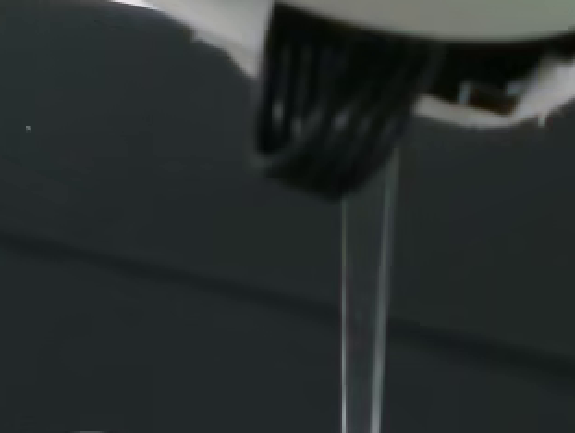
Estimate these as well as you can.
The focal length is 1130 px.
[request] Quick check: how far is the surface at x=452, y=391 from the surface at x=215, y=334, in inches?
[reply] 5.2 in.
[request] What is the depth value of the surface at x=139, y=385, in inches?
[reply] 22.7 in.
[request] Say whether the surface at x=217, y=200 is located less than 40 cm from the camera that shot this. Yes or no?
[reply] No.
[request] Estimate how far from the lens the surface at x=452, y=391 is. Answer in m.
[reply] 0.590 m.
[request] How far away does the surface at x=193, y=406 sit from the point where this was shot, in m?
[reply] 0.567 m.
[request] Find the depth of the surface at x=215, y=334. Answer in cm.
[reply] 61.5 cm.
